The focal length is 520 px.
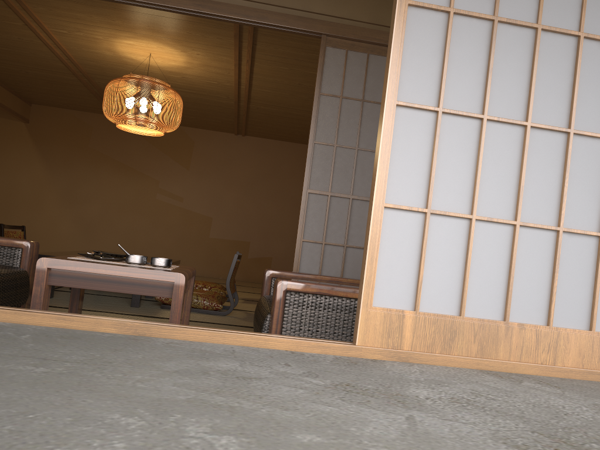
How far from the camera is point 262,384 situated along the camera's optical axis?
1.00 m

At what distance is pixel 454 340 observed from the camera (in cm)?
144

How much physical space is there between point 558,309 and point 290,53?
325 cm

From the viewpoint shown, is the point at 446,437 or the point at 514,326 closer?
the point at 446,437

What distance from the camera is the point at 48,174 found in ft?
28.1

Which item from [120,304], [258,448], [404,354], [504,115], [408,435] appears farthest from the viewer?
[120,304]

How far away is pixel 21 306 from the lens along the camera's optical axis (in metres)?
2.48

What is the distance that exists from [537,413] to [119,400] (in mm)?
797

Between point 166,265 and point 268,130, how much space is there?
6.53 meters

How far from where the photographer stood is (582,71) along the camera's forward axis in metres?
3.56

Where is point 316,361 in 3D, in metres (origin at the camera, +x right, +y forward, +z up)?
(0.04, 1.28, -0.31)

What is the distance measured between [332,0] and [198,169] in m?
6.01

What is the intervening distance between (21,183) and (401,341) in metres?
8.64

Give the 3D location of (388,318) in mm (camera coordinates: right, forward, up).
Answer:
(241, 1418, -227)

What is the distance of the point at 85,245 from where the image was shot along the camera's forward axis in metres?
8.60

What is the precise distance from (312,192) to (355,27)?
1020 mm

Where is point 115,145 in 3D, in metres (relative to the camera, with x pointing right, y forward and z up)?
(-3.08, 8.69, 1.50)

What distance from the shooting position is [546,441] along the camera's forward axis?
0.86m

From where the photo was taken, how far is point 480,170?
4.81ft

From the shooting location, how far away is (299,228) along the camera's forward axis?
10.1 ft

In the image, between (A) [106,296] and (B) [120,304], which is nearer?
(B) [120,304]

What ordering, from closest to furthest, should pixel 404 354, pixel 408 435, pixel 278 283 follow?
pixel 408 435 < pixel 404 354 < pixel 278 283

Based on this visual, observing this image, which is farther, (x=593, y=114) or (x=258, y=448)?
(x=593, y=114)
